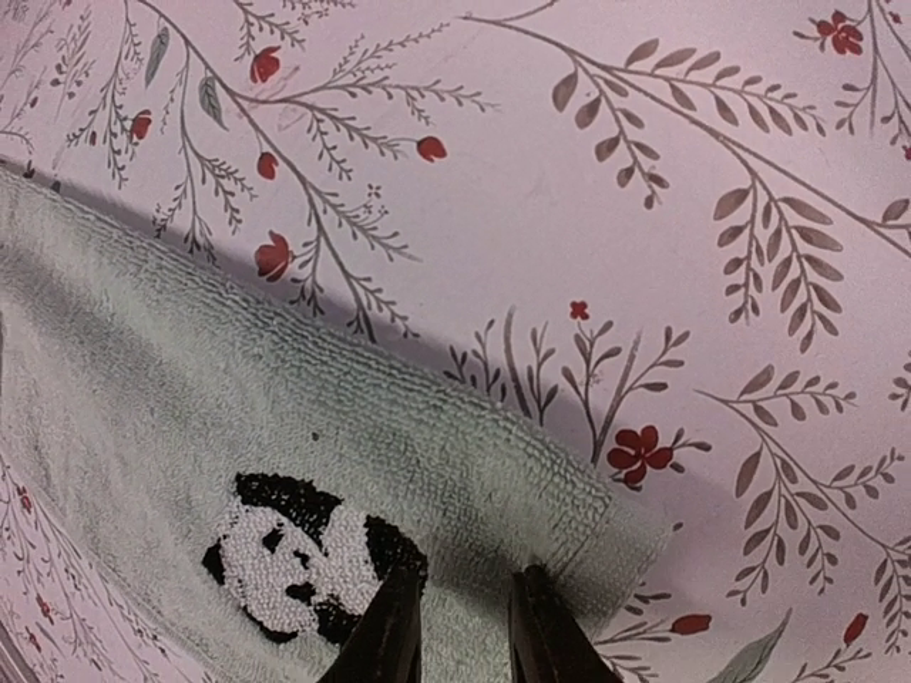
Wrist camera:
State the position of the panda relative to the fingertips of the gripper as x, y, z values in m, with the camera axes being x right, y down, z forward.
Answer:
(-0.040, 0.002, 0.015)
